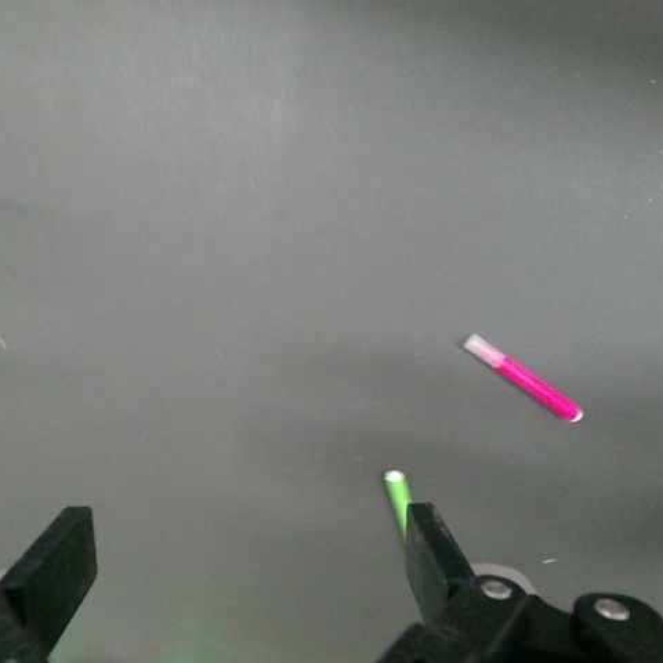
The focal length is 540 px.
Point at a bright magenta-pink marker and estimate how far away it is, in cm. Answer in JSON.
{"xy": [507, 366], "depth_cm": 49.8}
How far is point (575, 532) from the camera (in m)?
0.55
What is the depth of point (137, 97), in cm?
46.5
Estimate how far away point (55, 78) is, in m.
0.47
